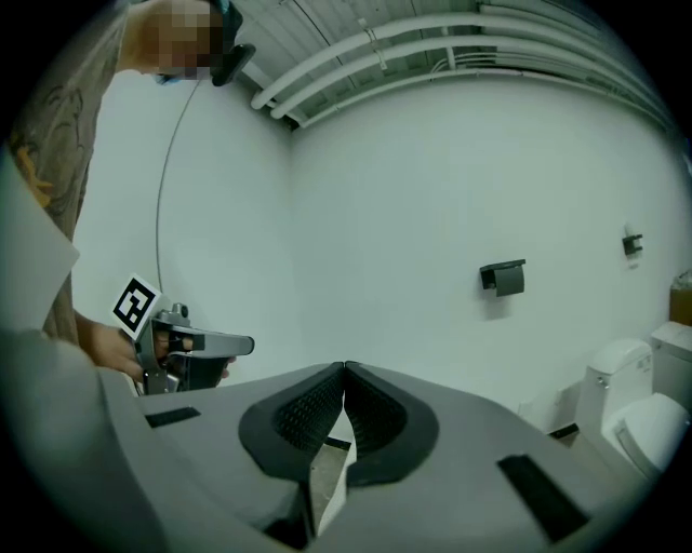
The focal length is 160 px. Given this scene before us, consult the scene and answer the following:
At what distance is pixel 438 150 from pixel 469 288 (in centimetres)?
76.8

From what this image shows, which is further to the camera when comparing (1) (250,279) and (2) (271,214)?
(2) (271,214)

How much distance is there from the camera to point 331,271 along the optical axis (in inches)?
37.07

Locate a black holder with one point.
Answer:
[504,278]

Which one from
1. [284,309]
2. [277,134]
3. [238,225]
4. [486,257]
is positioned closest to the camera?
[486,257]

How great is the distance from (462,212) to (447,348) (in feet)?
2.129

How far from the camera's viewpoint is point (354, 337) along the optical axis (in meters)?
0.852

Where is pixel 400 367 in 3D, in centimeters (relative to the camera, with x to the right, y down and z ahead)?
(26.8, 45.5, 73.2)

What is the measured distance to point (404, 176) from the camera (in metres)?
0.787

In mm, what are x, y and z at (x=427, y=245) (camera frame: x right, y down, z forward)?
(385, -149, 725)

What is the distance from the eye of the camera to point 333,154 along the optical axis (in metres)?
1.010

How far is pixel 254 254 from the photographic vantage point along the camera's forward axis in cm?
82.4

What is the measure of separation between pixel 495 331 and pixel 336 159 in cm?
136.6

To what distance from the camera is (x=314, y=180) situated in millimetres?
1063

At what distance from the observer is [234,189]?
73.7 centimetres

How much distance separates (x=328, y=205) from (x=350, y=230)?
253 mm

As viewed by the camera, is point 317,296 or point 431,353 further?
point 317,296

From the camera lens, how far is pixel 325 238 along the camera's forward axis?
97.5 centimetres
